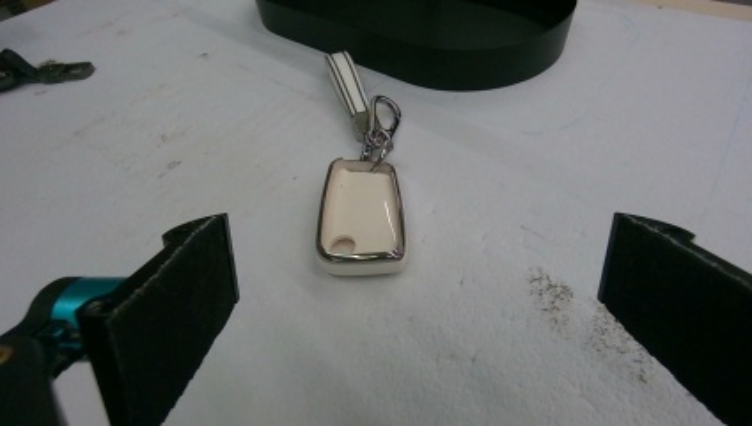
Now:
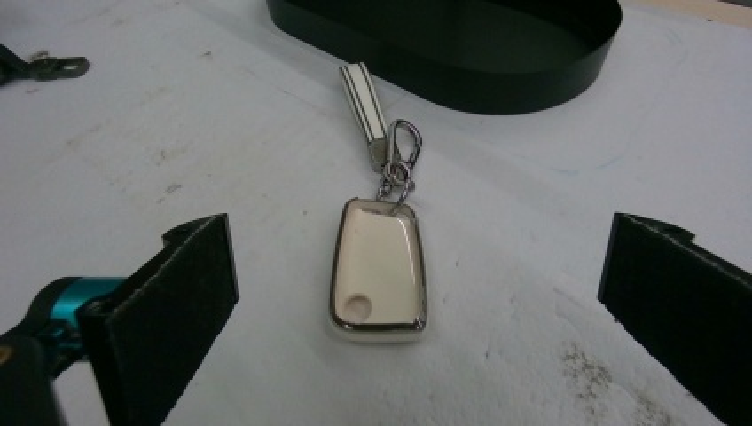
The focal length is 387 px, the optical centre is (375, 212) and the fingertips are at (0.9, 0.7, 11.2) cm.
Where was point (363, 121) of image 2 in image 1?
[347, 99]
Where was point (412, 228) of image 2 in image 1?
[391, 180]
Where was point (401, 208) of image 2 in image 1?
[381, 166]
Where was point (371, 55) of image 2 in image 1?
[354, 46]
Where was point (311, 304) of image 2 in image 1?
[299, 251]
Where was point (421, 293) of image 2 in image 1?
[400, 232]
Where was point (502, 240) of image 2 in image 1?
[475, 190]
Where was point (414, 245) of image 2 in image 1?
[393, 194]
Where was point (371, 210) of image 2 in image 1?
[354, 169]
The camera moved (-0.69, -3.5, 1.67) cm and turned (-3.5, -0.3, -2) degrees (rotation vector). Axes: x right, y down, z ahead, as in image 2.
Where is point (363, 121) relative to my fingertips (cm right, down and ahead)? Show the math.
Same point in image 1: (347, 99)
Lens distortion: small
With the camera's turn undone = (347, 99) rotated by (3.5, 0.3, 2) degrees = (353, 72)
Parallax in y = 72 - 121 = -49 px
Pixels from centre = 72 - 212 = -140 px
Depth = (focal length * move down - pixels from centre * move ahead) / parallax = (387 * (-3.5) - (-140) * 1.67) / (-49) = (-1354.5 - (-233.8)) / (-49) = -1120.7 / (-49) = 22.9 cm
Right of the camera = (x - centre x) * depth / focal length = (363 - 375) * 22.9 / 387 = -0.7 cm
Down from the camera = (y - centre y) * depth / focal length = (121 - 212) * 22.9 / 387 = -5.4 cm
From the fingertips = (right, down, depth) - fingertips = (-0.7, -5.4, 22.9) - (0.9, 0.7, 11.2) = (-1.6, -6.1, 11.7) cm
Between the fingers? no
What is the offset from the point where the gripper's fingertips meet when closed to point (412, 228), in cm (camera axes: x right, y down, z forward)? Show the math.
Same point in image 1: (391, 180)
Lens distortion: small
With the camera's turn undone = (391, 180) rotated by (3.5, 0.3, 2) degrees = (395, 157)
Parallax in y = 157 - 228 = -71 px
Pixels from centre = 157 - 212 = -55 px
Depth = (focal length * move down - pixels from centre * move ahead) / parallax = (387 * (-3.5) - (-55) * 1.67) / (-71) = (-1354.5 - (-91.85)) / (-71) = -1262.65 / (-71) = 17.8 cm
Right of the camera = (x - centre x) * depth / focal length = (412 - 375) * 17.8 / 387 = 1.7 cm
Down from the camera = (y - centre y) * depth / focal length = (228 - 212) * 17.8 / 387 = 0.7 cm
From the fingertips = (right, down, depth) - fingertips = (1.7, 0.7, 17.8) - (0.9, 0.7, 11.2) = (0.8, 0.0, 6.6) cm
Between the fingers? no
